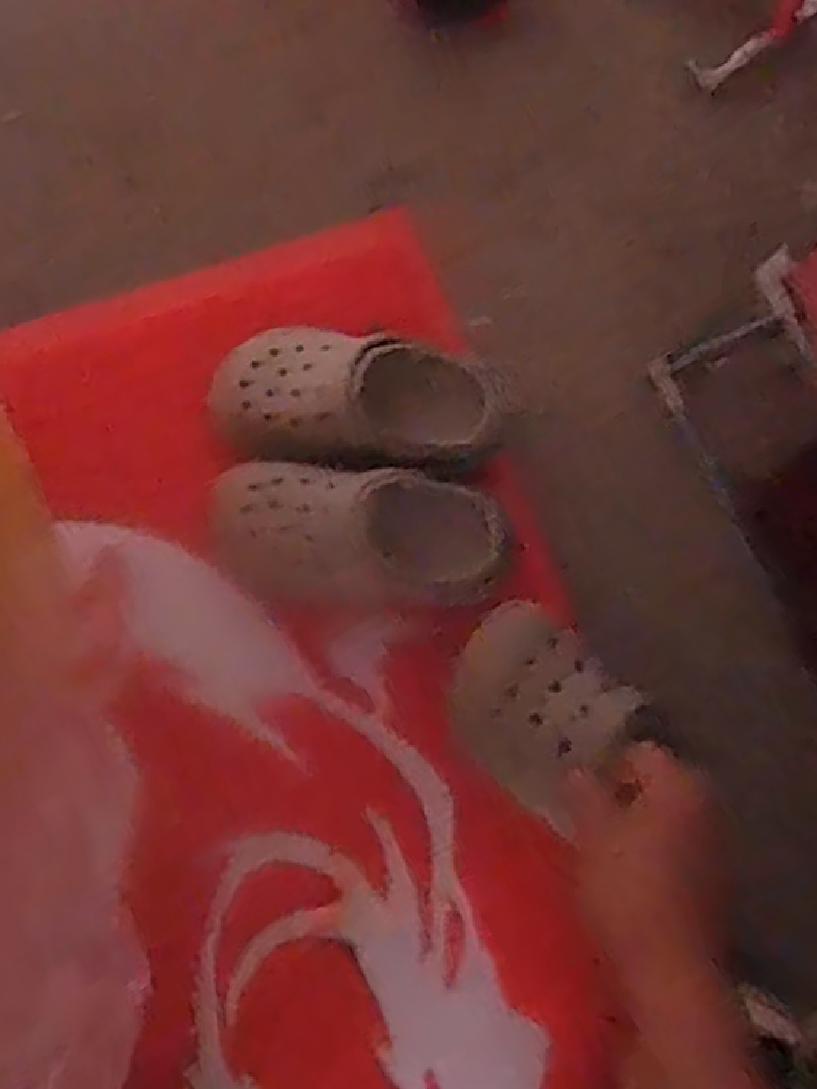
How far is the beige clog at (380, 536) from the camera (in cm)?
62.1
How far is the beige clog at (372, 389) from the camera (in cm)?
64.3
